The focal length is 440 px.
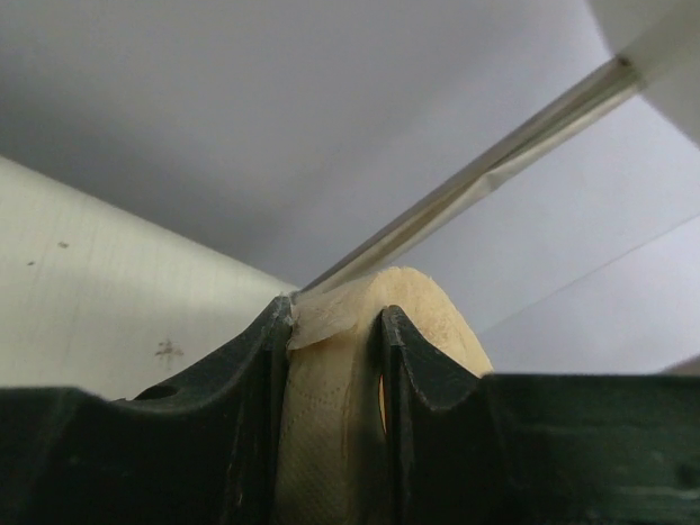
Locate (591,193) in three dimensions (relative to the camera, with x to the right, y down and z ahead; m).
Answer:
(0.220, -0.063, 0.396)

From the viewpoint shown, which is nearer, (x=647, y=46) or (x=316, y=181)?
(x=647, y=46)

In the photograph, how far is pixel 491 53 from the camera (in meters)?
0.29

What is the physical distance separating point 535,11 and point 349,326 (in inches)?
10.33

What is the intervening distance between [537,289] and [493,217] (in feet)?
0.45

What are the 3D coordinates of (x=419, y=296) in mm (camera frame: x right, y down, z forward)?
(25, 12, 161)

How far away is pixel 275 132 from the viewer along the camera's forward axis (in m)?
0.31

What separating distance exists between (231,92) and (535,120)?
0.19m

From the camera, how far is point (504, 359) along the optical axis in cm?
50.5

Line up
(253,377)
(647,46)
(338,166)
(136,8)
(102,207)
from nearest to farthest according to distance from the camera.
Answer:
(253,377)
(647,46)
(136,8)
(102,207)
(338,166)

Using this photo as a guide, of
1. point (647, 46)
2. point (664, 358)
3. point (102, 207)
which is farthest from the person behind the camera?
point (664, 358)

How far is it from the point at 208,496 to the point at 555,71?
33.6cm

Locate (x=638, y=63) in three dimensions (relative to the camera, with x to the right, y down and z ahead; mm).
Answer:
(152, -105, 226)

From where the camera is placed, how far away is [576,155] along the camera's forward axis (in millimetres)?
362

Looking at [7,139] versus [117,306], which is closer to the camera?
[117,306]

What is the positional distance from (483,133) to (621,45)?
118 millimetres

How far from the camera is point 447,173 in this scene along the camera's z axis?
36.2cm

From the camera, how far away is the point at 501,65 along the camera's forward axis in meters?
0.30

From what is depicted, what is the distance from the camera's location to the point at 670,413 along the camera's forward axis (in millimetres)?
31

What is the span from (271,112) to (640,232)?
1.251ft

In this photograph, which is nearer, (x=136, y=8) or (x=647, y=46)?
(x=647, y=46)

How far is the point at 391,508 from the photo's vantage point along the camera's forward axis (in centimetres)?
9.8

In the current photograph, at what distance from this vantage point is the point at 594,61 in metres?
0.30
